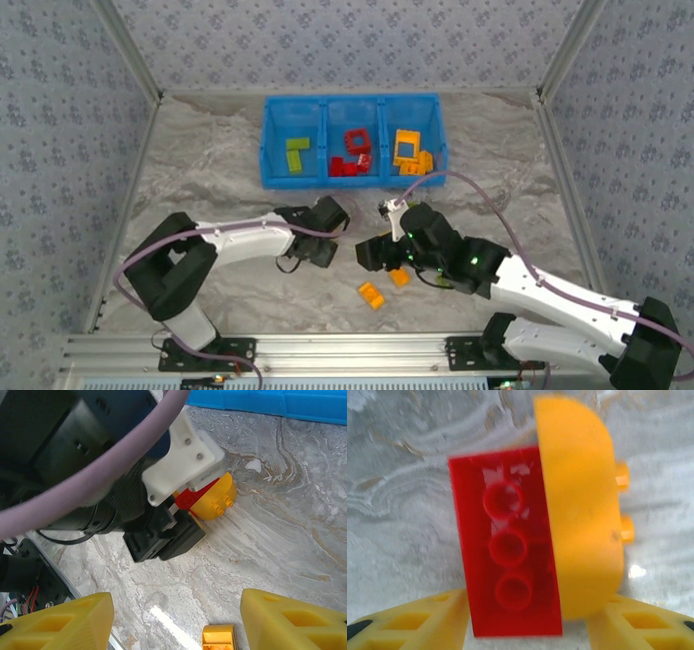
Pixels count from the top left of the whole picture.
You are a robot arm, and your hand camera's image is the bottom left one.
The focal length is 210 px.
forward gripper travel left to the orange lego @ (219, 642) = 7 cm
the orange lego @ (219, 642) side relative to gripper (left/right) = right
